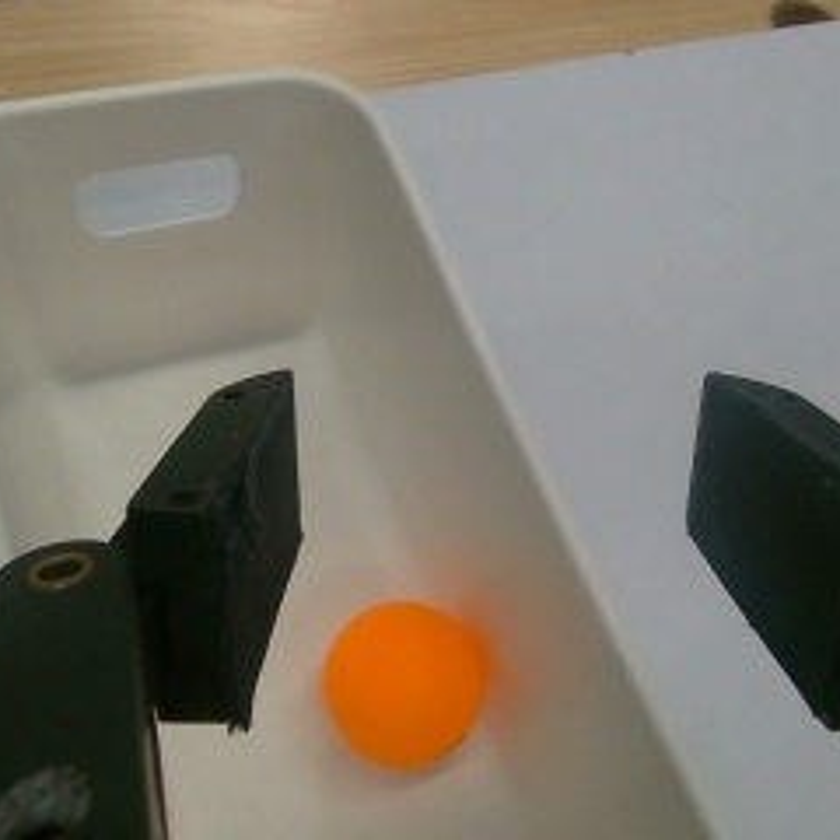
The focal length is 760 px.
[request] Does the small orange ball measure wider than 0.72 inches across? (Y/N)
[reply] Y
[request] How far into the scene is the small orange ball, counting from the camera in inches?
[reply] 8.1
